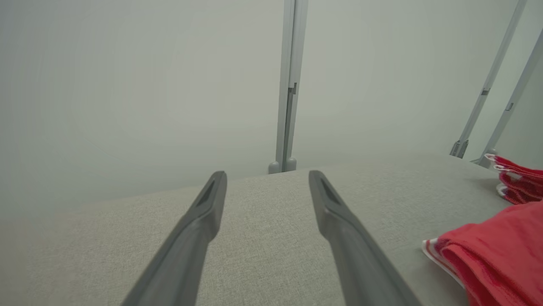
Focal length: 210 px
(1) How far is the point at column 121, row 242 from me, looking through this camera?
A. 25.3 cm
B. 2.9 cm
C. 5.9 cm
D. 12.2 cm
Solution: A. 25.3 cm
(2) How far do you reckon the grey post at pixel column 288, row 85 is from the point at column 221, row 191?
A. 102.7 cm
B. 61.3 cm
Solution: B. 61.3 cm
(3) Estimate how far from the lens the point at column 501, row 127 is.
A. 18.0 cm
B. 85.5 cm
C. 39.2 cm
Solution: B. 85.5 cm
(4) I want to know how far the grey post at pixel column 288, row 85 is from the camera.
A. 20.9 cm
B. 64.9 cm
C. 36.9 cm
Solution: B. 64.9 cm
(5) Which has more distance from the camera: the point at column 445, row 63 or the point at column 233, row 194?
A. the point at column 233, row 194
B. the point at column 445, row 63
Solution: B. the point at column 445, row 63
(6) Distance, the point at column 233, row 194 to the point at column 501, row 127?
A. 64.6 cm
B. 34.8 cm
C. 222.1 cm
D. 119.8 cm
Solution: D. 119.8 cm
